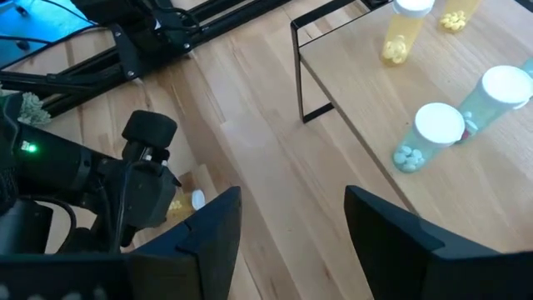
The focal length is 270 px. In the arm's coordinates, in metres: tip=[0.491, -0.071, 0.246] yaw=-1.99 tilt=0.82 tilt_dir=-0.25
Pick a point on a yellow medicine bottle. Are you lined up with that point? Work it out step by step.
Yellow medicine bottle: at (405, 34)
Spot straight below the gripper: (316, 251)
Gap right in the image ≈ 0.086 m
Gap up in the image ≈ 0.144 m
Image right, in the arm's axes = (cos(yaw), sin(yaw)) = (cos(-1.99), sin(-1.99)) = (-0.407, -0.913)
Image up, in the arm's axes = (-sin(yaw), cos(yaw)) = (0.913, -0.407)
Move = gap right × image right + gap up × image up = 0.086 × (-0.407, -0.913) + 0.144 × (0.913, -0.407) = (0.096, -0.137) m
Target = tip + move = (0.491, -0.071) + (0.096, -0.137) = (0.587, -0.208) m
Length of the move = √(0.096² + (-0.137)²) = 0.167 m
Lined up (within 0.02 m)? 0.167 ≥ 0.02, so no
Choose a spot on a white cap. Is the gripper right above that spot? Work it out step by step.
White cap: at (439, 121)
Spot straight below the gripper: (316, 251)
Gap right in the image ≈ 0.079 m
Gap up in the image ≈ 0.051 m
Image right, in the arm's axes = (cos(yaw), sin(yaw)) = (cos(-1.99), sin(-1.99)) = (-0.407, -0.913)
Image up, in the arm's axes = (-sin(yaw), cos(yaw)) = (0.913, -0.407)
Move = gap right × image right + gap up × image up = 0.079 × (-0.407, -0.913) + 0.051 × (0.913, -0.407) = (0.014, -0.093) m
Target = tip + move = (0.491, -0.071) + (0.014, -0.093) = (0.505, -0.164) m
Length of the move = √(0.014² + (-0.093)²) = 0.094 m
Lined up (within 0.02 m)? 0.094 ≥ 0.02, so no
